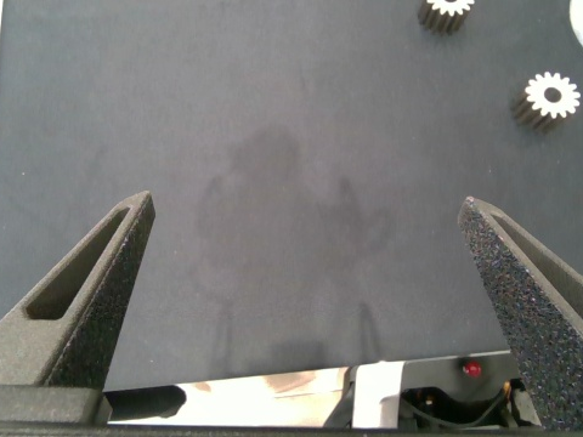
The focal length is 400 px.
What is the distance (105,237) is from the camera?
9.9 centimetres

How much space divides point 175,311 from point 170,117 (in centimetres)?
17.5

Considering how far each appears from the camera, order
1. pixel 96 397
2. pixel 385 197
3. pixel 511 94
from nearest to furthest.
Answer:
pixel 96 397 < pixel 385 197 < pixel 511 94

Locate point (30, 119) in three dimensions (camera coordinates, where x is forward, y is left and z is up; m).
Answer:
(0.357, 0.245, 0.093)

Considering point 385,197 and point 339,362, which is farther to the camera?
point 385,197

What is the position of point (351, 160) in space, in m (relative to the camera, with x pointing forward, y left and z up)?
(0.348, -0.052, 0.051)

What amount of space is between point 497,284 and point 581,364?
3.2 centimetres

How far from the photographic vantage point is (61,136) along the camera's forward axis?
1.157 ft

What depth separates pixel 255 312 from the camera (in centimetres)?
31.5

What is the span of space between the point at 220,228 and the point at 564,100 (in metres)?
0.305

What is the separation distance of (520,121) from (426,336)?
20.7cm

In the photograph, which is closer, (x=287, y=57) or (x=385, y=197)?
(x=385, y=197)

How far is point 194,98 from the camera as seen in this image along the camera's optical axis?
14.32 inches

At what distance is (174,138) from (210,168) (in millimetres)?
45

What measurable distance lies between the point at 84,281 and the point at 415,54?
37.1 centimetres

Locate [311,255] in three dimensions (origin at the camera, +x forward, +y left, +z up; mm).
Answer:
(327, -16, -31)

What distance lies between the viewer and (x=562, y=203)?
339 mm

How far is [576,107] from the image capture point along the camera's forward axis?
0.360m

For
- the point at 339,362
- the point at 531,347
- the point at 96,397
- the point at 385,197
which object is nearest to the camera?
the point at 96,397

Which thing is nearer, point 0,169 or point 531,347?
point 531,347

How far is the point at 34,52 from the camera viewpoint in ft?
1.234

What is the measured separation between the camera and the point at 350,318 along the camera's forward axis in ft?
1.032

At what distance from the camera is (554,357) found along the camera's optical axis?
0.275ft
